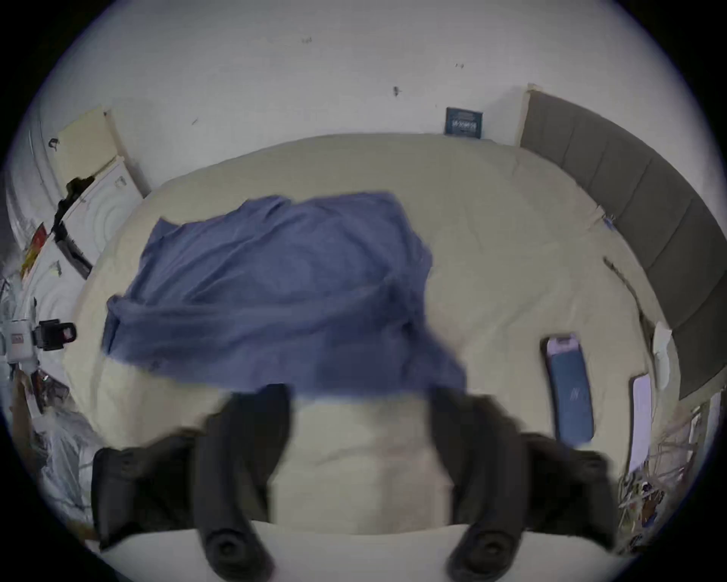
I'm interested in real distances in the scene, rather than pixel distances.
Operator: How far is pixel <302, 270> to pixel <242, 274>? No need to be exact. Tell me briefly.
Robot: I'd say 98 millimeters.
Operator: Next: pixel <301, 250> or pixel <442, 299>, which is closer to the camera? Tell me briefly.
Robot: Pixel <442, 299>, it seems.
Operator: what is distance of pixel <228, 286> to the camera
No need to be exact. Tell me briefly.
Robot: The camera is 275 millimeters from pixel <228, 286>.
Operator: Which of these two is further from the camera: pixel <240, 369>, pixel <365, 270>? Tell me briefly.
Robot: Pixel <365, 270>.
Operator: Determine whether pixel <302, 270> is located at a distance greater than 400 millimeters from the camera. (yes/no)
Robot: no
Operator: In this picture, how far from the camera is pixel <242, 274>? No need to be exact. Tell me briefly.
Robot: About 285 millimeters from the camera.
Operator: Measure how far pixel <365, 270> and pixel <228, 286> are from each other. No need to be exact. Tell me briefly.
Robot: Just about 201 millimeters.
